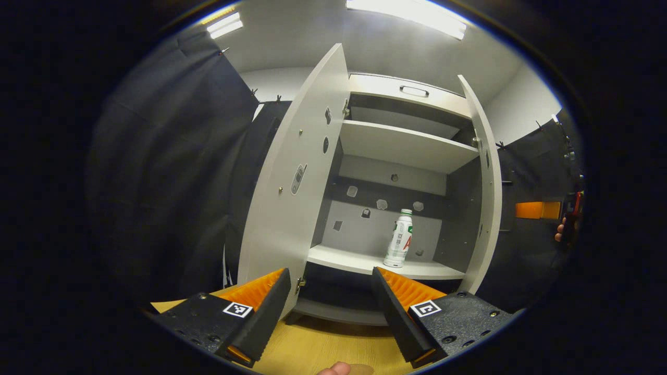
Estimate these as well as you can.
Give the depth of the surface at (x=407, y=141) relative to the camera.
The camera is 0.478 meters from the surface at (x=407, y=141).
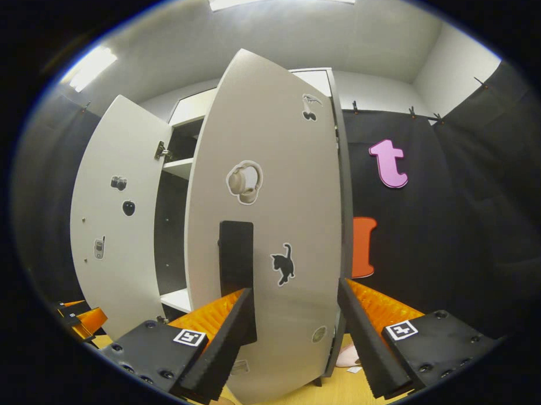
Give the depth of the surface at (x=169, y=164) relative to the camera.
The camera is 0.488 meters from the surface at (x=169, y=164).
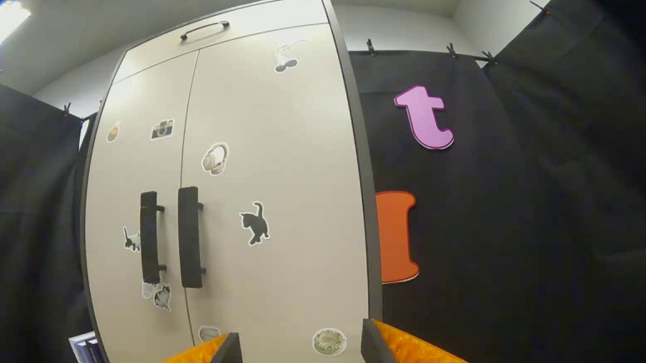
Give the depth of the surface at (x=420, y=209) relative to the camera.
The camera is 0.754 meters from the surface at (x=420, y=209).
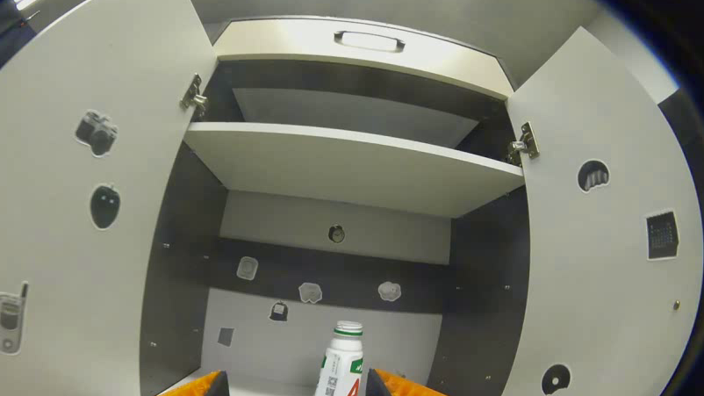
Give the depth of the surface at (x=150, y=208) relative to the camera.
The camera is 0.245 meters from the surface at (x=150, y=208).
